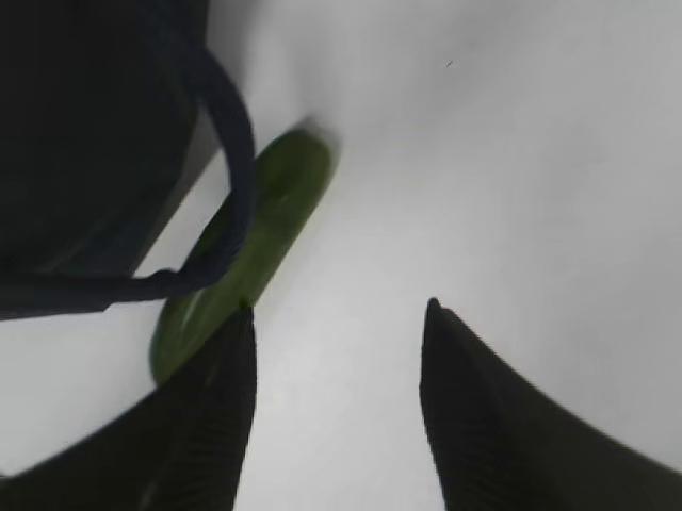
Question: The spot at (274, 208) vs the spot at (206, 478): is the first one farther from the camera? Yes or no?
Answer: Yes.

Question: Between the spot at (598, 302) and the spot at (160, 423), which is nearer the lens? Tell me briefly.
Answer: I'd say the spot at (160, 423).

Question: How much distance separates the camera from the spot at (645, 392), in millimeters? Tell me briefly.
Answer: Estimated at 315 mm.

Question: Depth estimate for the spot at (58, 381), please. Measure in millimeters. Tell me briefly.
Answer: 342 mm, roughly.

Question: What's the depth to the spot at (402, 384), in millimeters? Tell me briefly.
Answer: 326 mm or so.

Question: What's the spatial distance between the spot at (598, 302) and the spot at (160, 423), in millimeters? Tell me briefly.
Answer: Around 299 mm.

